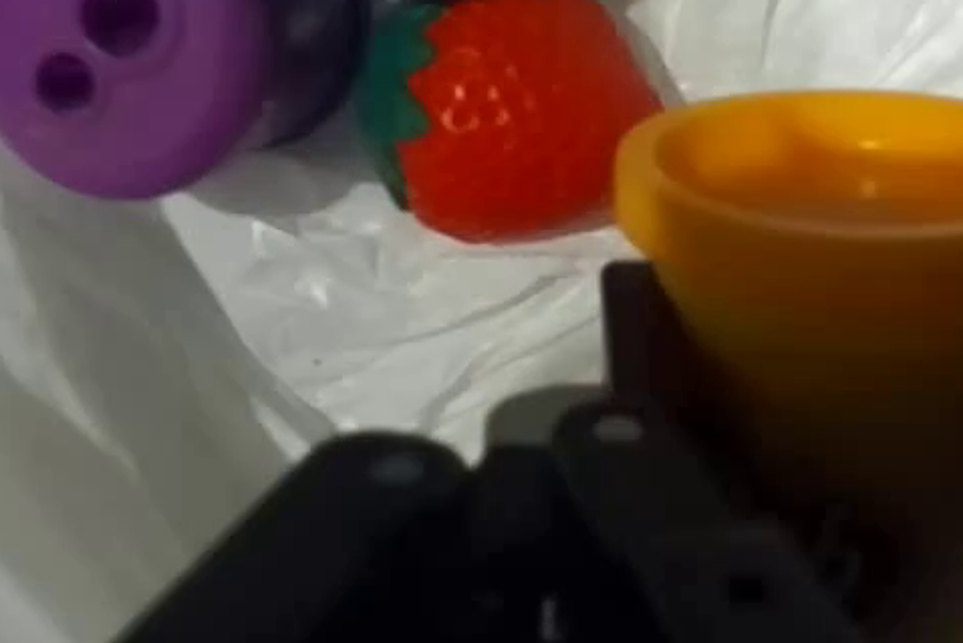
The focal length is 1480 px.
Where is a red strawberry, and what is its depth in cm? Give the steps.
Location: (500, 95)
Edge pixels: (379, 172), (623, 40)
Apparent size = √((623 − 379)² + (172 − 40)²) = 277 px
Actual size ≈ 4.2 cm
Distance = focal length × actual size ÷ apparent size = 1480 × 4.2 ÷ 277 = 22.4 cm
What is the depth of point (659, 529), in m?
0.105
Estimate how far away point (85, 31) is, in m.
0.201
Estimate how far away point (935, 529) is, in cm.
14.9
